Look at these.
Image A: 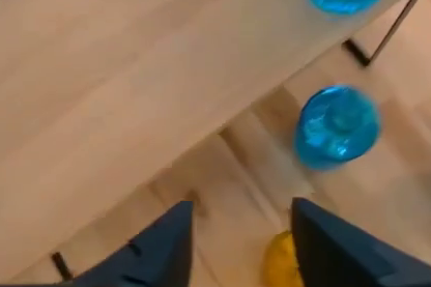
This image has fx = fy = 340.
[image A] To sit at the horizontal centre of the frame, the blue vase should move left.
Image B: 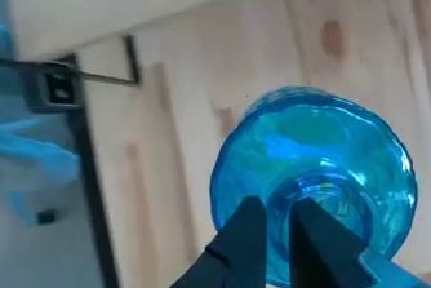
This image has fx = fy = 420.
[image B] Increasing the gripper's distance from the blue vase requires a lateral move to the left.
